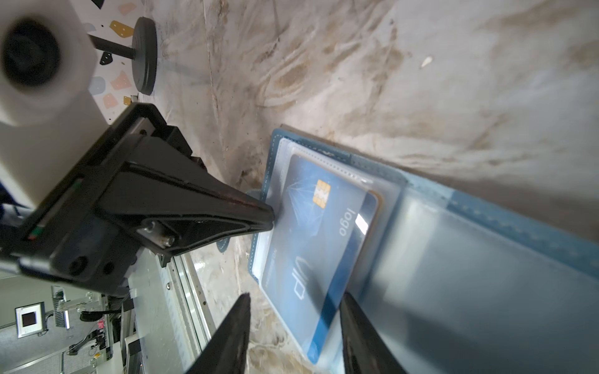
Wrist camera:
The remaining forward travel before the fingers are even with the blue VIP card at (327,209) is 22 mm.
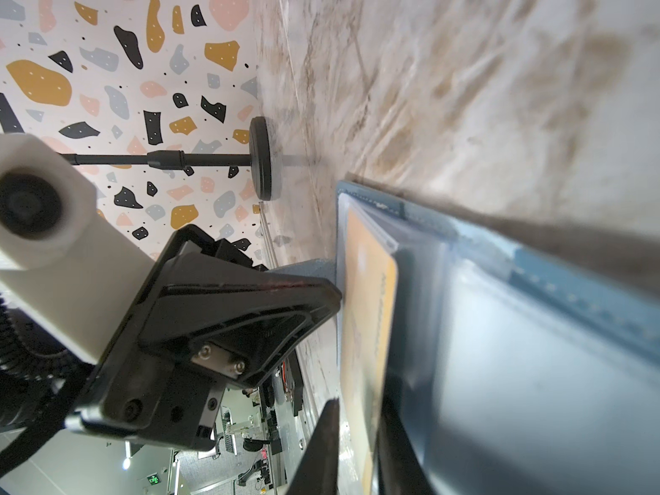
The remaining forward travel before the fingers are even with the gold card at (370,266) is 14 mm.
